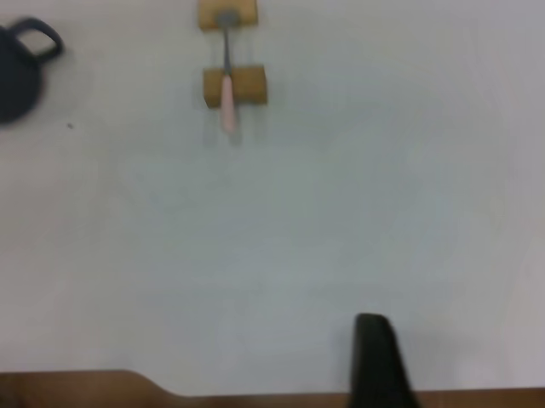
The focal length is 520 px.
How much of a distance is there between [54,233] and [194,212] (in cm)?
13.4

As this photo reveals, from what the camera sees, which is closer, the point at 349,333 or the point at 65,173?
the point at 349,333

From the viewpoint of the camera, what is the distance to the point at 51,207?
0.505 m

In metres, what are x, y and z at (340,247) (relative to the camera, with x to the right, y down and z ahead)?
(0.067, 0.036, 0.480)

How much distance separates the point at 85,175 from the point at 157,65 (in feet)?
0.443

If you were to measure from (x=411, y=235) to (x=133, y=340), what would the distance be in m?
0.272

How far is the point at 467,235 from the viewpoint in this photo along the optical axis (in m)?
0.476

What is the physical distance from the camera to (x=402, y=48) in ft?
1.728

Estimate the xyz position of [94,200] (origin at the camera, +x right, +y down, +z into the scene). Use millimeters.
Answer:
(-168, -8, 504)

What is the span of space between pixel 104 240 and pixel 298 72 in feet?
0.833

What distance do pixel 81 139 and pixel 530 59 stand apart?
45.2 centimetres

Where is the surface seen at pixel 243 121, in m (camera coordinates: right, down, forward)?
(-0.025, -0.088, 0.517)

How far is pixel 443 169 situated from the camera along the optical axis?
0.493 m

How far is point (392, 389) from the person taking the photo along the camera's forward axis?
0.089 m

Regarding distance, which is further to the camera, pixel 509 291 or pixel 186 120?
pixel 186 120

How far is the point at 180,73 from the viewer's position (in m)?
0.534

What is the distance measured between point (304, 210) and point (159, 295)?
156mm

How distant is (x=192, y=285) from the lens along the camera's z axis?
0.480 m

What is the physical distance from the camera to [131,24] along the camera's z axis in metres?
0.551

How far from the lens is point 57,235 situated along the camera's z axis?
1.633ft
